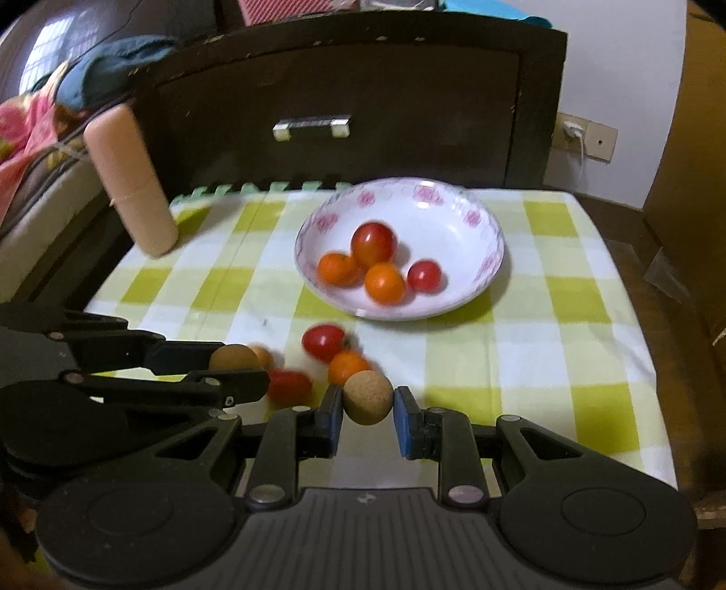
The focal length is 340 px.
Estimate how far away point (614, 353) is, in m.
0.225
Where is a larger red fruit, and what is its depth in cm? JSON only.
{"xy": [374, 242], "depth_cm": 27.5}
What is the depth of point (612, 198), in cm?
68.1
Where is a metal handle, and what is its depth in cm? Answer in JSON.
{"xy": [339, 124], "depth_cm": 33.1}
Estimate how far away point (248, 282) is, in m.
0.319
